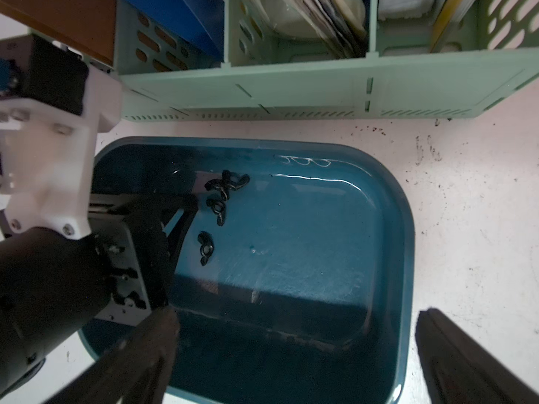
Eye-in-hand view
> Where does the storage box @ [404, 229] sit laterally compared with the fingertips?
Right by 2.2 inches
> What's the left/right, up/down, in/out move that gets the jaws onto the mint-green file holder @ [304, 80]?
Right by 0.0 inches, up by 2.9 inches, forward by 3.7 inches
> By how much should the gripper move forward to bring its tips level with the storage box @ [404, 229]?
Around 2.0 inches
